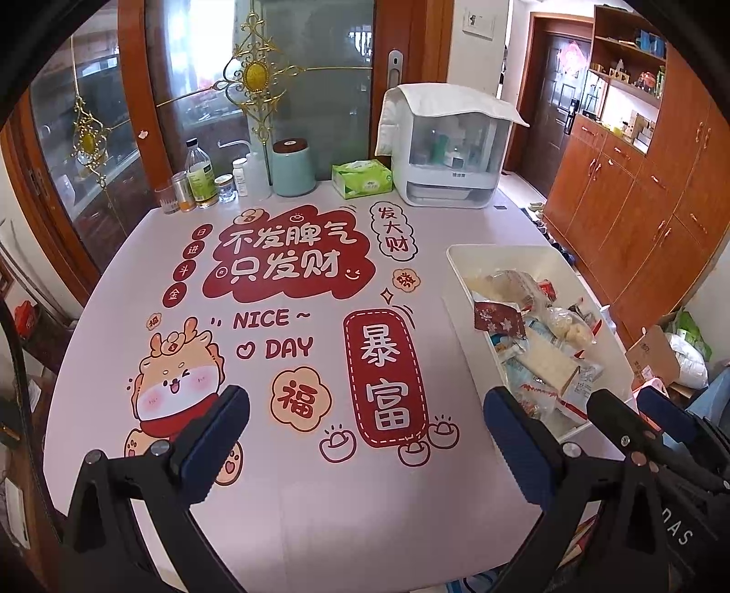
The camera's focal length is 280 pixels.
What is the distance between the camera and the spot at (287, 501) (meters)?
0.248
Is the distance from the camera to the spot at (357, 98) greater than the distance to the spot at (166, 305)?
Yes
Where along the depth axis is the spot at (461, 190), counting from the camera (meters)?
0.582
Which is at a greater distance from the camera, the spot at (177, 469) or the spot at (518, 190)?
spot at (518, 190)
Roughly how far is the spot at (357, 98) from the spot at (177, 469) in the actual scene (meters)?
0.757
